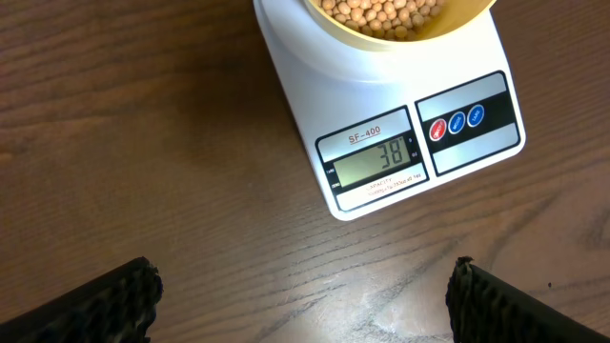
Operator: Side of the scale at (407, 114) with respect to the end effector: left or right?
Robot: Right.
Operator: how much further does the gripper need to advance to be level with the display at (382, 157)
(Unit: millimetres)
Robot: 124 mm.
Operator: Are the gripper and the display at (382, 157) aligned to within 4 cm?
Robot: No.
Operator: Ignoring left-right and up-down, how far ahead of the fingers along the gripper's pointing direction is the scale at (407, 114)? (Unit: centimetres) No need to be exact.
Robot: 13 cm.
